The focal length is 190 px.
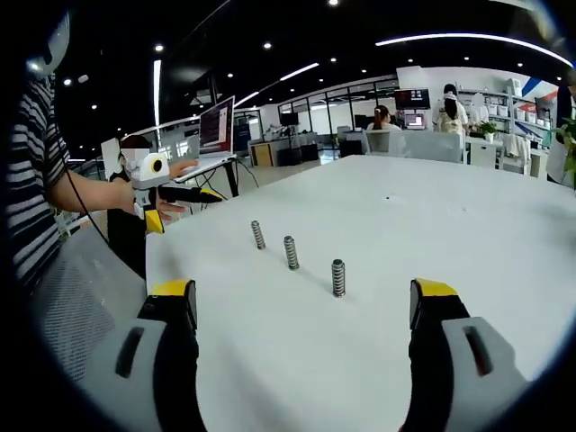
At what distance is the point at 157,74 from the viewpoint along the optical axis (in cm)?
246.9

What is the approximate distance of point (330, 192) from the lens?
2.280 feet

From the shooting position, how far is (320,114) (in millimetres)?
5524

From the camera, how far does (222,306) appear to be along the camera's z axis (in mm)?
240

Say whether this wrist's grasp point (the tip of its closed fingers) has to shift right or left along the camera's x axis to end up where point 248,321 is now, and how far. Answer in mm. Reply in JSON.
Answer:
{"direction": "left", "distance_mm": 66}

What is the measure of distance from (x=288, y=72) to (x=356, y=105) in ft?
7.540

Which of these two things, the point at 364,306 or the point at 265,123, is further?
the point at 265,123

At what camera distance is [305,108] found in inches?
219.58

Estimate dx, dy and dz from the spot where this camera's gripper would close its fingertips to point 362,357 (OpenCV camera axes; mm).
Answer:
(64, 93, 16)

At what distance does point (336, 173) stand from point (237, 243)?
2.221ft

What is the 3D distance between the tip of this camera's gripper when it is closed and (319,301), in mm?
129

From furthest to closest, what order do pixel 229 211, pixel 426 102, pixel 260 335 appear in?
pixel 426 102, pixel 229 211, pixel 260 335

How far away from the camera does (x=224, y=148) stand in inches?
28.46

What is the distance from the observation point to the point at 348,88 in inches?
195.30

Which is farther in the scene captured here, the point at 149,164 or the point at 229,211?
the point at 229,211

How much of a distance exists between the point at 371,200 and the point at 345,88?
5.910 meters

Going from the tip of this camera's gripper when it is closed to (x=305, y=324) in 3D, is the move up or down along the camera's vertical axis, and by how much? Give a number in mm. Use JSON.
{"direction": "down", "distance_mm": 80}

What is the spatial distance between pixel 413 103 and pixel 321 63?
251.6 centimetres

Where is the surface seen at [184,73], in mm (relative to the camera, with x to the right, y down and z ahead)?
(-2493, -2972, 2898)

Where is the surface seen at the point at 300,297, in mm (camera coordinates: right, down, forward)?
(5, 127, 247)

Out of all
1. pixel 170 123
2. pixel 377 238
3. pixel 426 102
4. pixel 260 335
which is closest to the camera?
pixel 260 335

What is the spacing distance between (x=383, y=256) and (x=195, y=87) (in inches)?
210.70

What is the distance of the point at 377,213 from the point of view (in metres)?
0.472

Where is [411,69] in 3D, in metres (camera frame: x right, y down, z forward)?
(2.900, -3.459, 3.190)

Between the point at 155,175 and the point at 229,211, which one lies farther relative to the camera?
the point at 229,211

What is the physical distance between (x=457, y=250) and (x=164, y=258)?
0.644m

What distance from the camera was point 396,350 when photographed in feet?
0.450
